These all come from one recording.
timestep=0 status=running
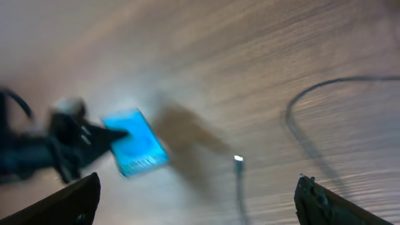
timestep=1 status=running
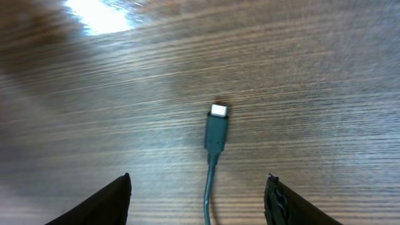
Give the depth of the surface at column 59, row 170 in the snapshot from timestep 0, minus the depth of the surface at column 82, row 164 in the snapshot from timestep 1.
13 cm

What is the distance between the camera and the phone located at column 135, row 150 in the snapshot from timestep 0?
32 cm

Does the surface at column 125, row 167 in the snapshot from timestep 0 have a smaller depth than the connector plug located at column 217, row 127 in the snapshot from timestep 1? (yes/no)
No

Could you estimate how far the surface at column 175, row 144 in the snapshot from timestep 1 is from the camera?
13 cm

